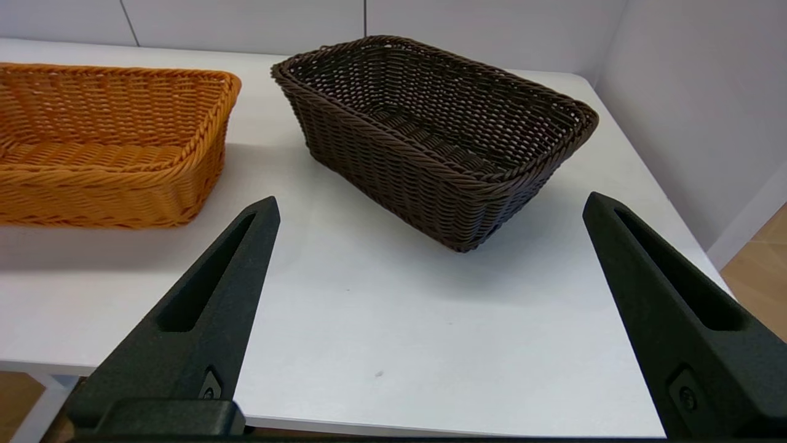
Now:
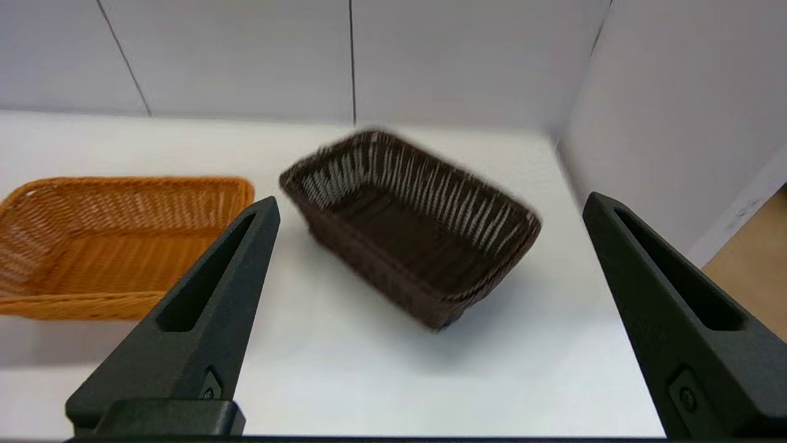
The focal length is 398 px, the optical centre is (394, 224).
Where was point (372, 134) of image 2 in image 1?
[385, 40]
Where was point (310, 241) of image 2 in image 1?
[307, 158]
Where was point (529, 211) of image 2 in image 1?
[580, 104]
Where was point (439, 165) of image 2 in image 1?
[464, 66]
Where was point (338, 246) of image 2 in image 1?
[340, 148]
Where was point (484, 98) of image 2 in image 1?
[511, 29]
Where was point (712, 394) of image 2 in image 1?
on the gripper
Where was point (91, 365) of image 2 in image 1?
[13, 271]
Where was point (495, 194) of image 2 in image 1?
[536, 90]
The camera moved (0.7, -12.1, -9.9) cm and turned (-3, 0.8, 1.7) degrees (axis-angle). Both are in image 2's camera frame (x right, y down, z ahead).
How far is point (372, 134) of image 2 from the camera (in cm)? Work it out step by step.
Match in image 1: (385, 40)
Lens distortion: small
With the camera's turn undone = (385, 40) rotated by (3, -0.8, -1.7) degrees = (373, 14)
Parallax in y = 14 − 134 = -120 px
Pixels from centre = 14 − 224 = -210 px
Depth = (focal length × move down − pixels from centre × move ahead) / parallax = (398 × (-12.1) − (-210) × (-9.9)) / (-120) = (-4815.8 − 2079) / (-120) = -6894.8 / (-120) = 57.5 cm
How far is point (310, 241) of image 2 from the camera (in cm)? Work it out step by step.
Match in image 1: (307, 158)
Lens distortion: small
With the camera's turn undone = (307, 158) rotated by (3, -0.8, -1.7) degrees = (298, 139)
Parallax in y = 139 − 241 = -102 px
Pixels from centre = 139 − 224 = -85 px
Depth = (focal length × move down − pixels from centre × move ahead) / parallax = (398 × (-12.1) − (-85) × (-9.9)) / (-102) = (-4815.8 − 841.5) / (-102) = -5657.3 / (-102) = 55.5 cm
